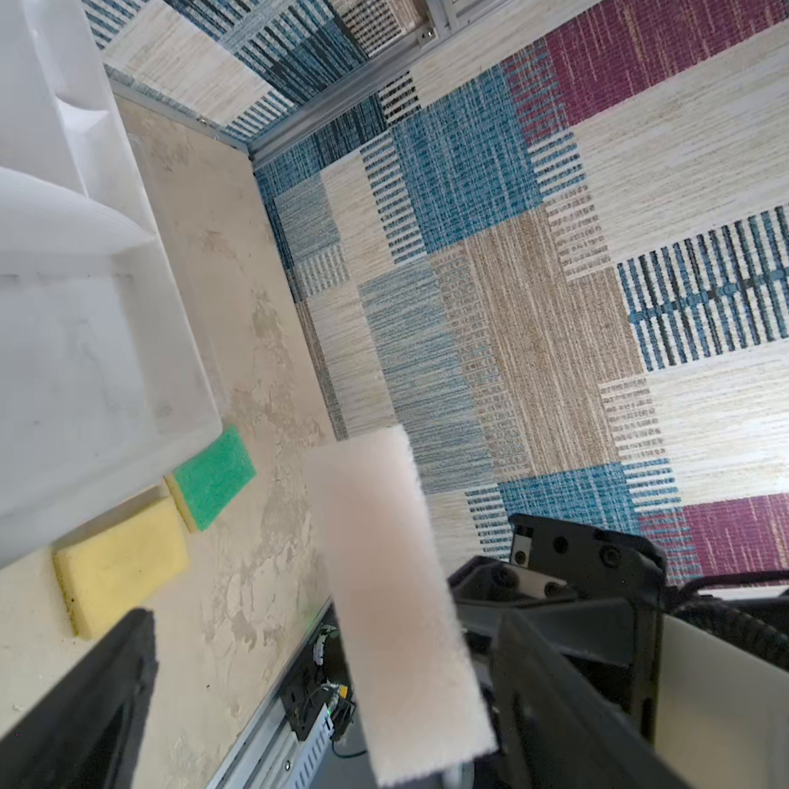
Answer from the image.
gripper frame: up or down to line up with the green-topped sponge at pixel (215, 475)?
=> Down.
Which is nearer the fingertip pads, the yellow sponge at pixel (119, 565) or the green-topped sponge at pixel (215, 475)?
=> The yellow sponge.
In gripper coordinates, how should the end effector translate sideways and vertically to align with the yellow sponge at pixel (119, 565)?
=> 7.0 inches to the left and 8.4 inches down.
